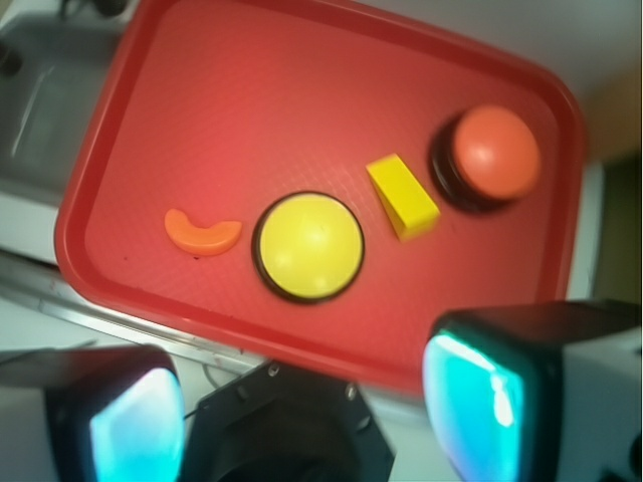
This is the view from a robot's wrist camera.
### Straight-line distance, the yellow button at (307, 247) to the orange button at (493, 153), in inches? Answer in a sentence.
distance from the yellow button at (307, 247) to the orange button at (493, 153) is roughly 6.0 inches

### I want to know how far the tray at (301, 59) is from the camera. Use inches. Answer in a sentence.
The z-distance from the camera to the tray at (301, 59) is 11.0 inches.

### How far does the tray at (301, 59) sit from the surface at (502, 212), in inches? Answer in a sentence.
The distance separating the surface at (502, 212) and the tray at (301, 59) is roughly 8.5 inches.

